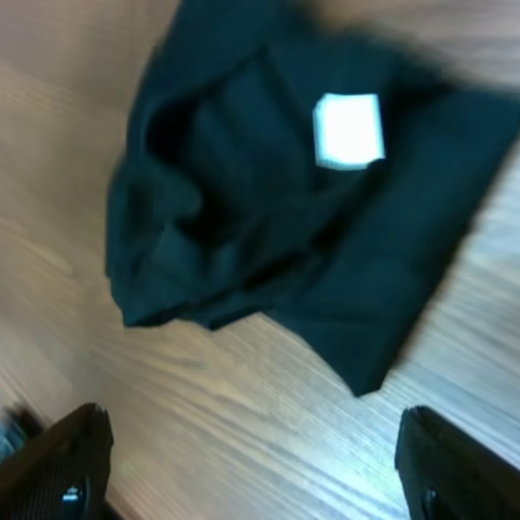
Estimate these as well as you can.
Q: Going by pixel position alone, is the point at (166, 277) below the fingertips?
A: no
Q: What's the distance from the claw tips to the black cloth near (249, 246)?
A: 125mm
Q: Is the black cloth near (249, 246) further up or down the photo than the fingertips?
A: up
